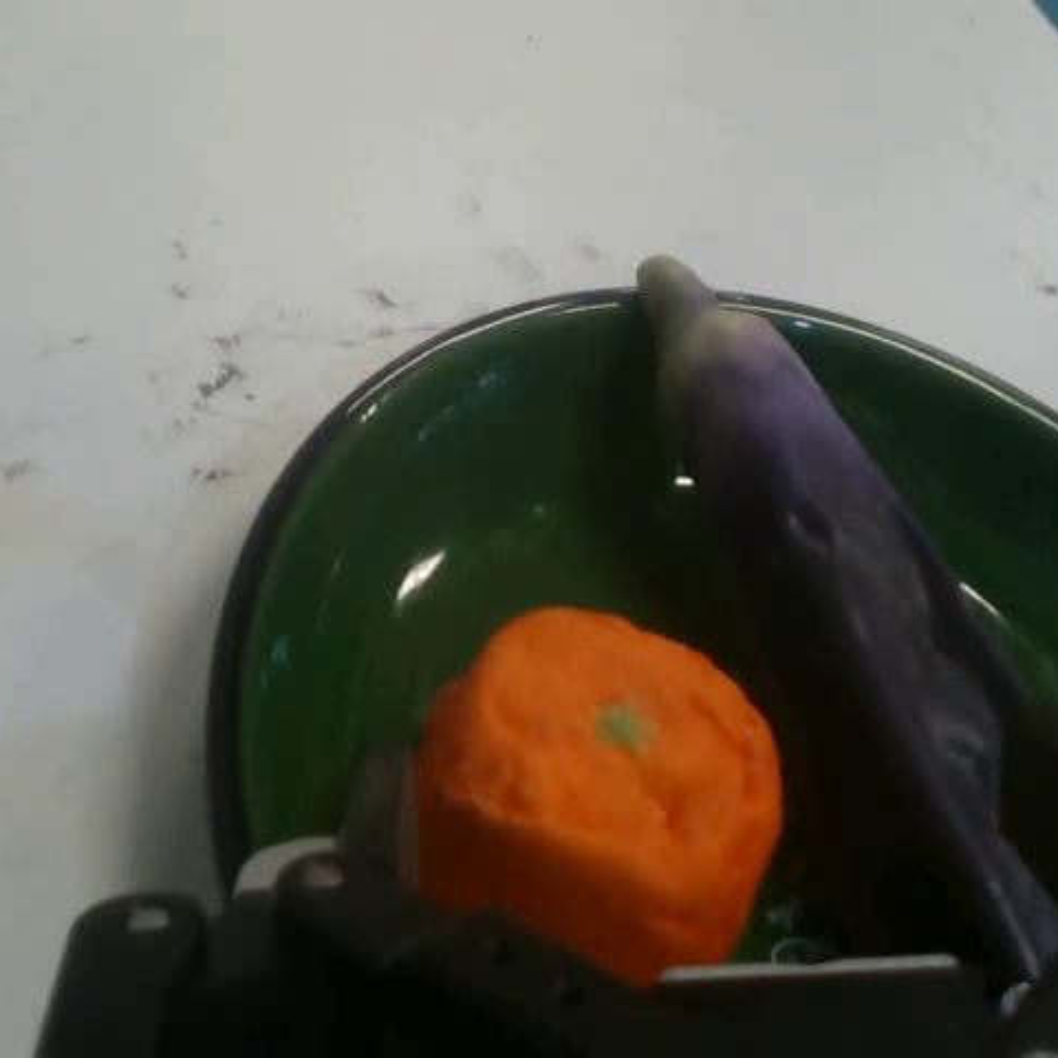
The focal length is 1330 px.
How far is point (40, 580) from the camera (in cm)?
25.0
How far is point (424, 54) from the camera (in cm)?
38.8
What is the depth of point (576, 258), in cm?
34.8
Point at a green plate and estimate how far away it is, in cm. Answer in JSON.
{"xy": [490, 483], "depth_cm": 28.0}
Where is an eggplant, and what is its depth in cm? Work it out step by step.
Pixel: (887, 693)
Opposite edges: (752, 647), (958, 583)
Apparent span = sqrt((958 - 752)**2 + (647 - 583)**2) = 216 px
Actual span ~ 3.9 cm
Depth = focal length * actual span / apparent span = 1330 * 3.9 / 216 = 24.0 cm
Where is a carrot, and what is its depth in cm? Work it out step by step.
Pixel: (598, 783)
Opposite edges: (428, 719), (769, 858)
Apparent span = sqrt((769 - 428)**2 + (858 - 719)**2) = 368 px
Actual span ~ 5.5 cm
Depth = focal length * actual span / apparent span = 1330 * 5.5 / 368 = 19.9 cm
